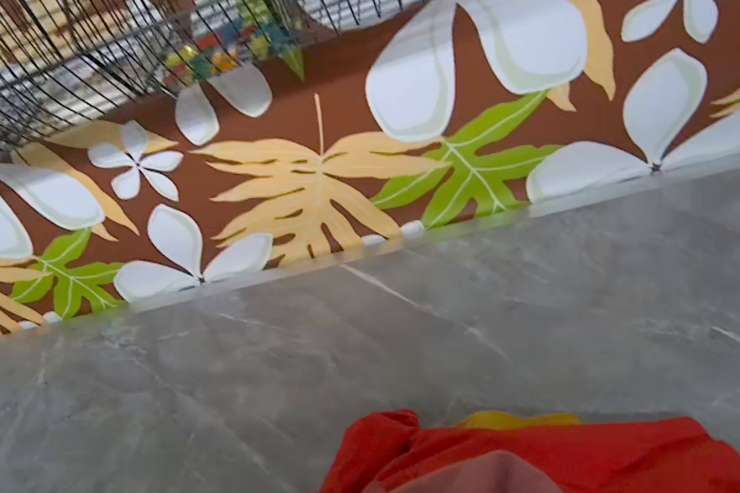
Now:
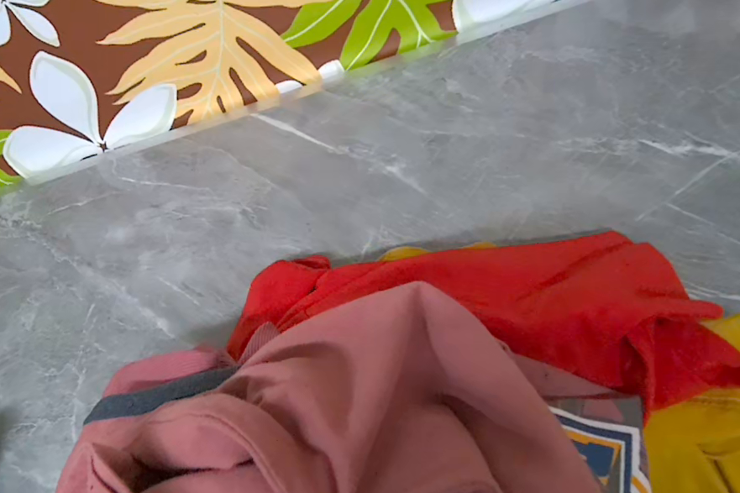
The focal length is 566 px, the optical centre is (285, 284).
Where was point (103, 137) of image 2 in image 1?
[203, 272]
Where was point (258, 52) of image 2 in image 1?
[348, 211]
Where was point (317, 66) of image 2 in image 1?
[400, 224]
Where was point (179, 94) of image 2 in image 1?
[274, 241]
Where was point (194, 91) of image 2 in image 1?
[288, 240]
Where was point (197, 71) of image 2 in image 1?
[292, 224]
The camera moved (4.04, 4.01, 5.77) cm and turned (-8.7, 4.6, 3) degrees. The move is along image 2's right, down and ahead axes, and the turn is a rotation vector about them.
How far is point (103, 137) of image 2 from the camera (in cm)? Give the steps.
In image 1: (203, 272)
Lens distortion: small, but non-square pixels can throw off triangulation
Depth by eye ~ 62.8 cm
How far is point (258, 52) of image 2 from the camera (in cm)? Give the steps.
In image 1: (348, 211)
Lens distortion: small, but non-square pixels can throw off triangulation
Depth by eye ~ 54.8 cm
